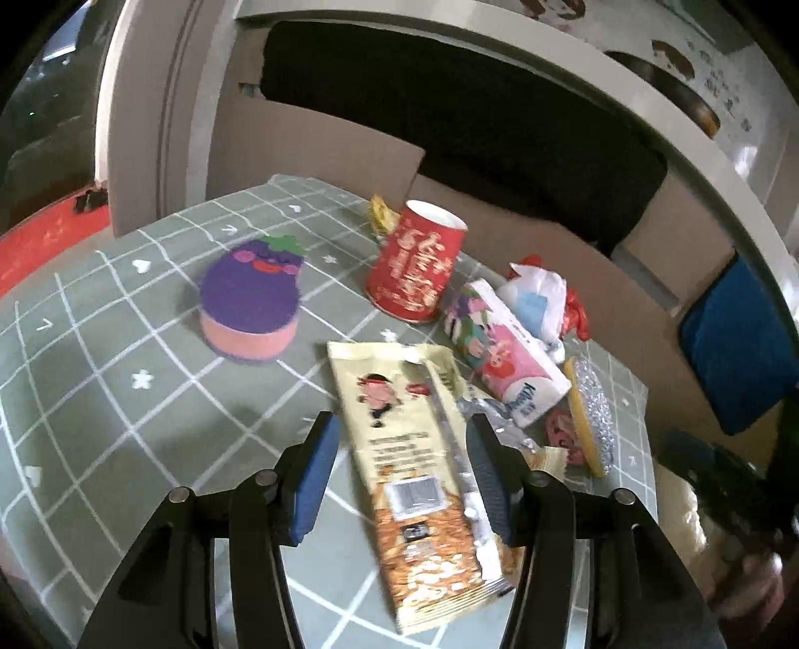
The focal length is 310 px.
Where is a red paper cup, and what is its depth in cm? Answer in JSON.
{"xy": [415, 265], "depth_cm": 22.2}
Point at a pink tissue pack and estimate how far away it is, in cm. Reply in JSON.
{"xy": [505, 355], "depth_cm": 20.7}
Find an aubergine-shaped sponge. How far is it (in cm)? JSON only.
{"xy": [250, 305], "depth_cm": 16.2}
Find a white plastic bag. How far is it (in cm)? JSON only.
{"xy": [535, 300], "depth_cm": 22.8}
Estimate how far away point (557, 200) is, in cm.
31.5
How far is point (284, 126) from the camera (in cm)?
41.5
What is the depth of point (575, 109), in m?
0.242
